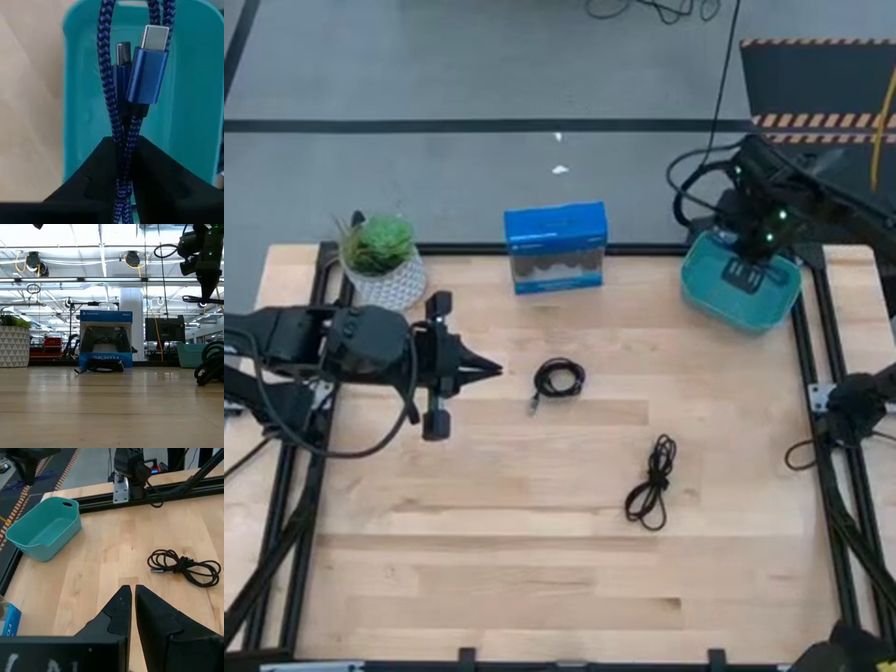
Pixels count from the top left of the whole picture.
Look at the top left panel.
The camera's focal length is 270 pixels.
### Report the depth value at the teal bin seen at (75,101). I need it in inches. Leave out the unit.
11.4

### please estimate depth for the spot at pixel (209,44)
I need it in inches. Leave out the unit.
9.8

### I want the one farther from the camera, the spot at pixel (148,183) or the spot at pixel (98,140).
spot at pixel (98,140)

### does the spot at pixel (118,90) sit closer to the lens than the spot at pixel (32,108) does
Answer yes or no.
yes

